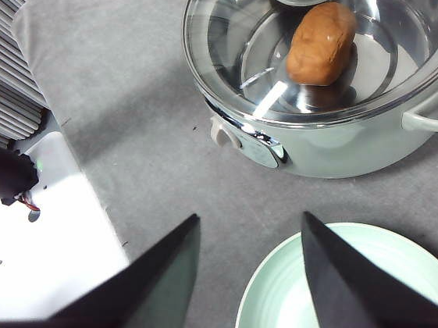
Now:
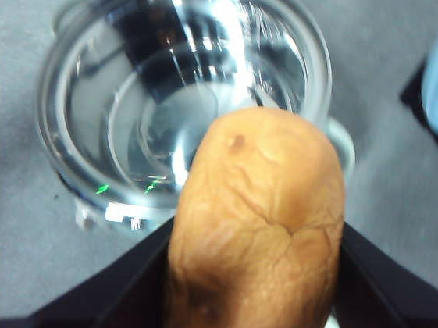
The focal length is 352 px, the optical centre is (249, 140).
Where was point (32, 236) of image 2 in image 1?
[174, 157]
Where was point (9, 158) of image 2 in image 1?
[161, 95]
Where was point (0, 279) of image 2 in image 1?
[147, 189]
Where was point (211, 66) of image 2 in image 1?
hidden
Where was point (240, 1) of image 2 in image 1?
out of view
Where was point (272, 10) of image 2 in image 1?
out of view
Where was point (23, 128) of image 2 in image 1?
[173, 71]
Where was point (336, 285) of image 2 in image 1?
on the gripper
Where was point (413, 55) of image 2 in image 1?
out of view
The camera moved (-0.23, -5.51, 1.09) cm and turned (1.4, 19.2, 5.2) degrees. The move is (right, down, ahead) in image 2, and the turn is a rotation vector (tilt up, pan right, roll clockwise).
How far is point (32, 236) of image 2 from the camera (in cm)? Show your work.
Same point in image 1: (174, 157)
Lens distortion: small
Corrected for the turn = (174, 157) rotated by (-1.4, -19.2, -5.2) degrees = (38, 182)
Shift in y = 182 - 236 = -54 px
Pixels from centre = 182 - 140 = 42 px
Depth = (focal length · move down - pixels from centre · move ahead) / shift = (352 · (-5.51) - 42 · 1.09) / (-54) = (-1939.52 - 45.78) / (-54) = -1985.3 / (-54) = 36.8 cm
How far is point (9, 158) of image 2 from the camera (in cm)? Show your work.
Same point in image 1: (161, 95)
Lens distortion: small
Corrected for the turn = (161, 95) rotated by (-1.4, -19.2, -5.2) degrees = (15, 113)
Shift in y = 113 - 158 = -45 px
Pixels from centre = 113 - 140 = -27 px
Depth = (focal length · move down - pixels from centre · move ahead) / shift = (352 · (-5.51) - (-27) · 1.09) / (-45) = (-1939.52 - (-29.43)) / (-45) = -1910.09 / (-45) = 42.4 cm
